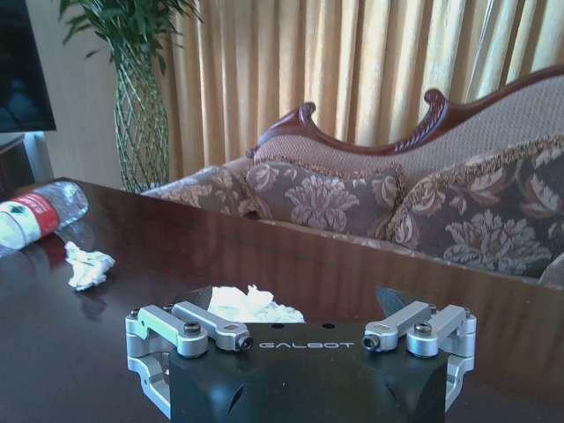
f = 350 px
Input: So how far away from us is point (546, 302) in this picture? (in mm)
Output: 352 mm
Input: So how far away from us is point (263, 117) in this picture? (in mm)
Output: 2411 mm
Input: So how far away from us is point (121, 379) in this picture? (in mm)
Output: 267 mm
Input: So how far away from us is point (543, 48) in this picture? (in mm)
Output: 1623 mm
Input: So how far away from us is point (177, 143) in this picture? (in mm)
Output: 2819 mm
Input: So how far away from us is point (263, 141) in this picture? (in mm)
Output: 1826 mm
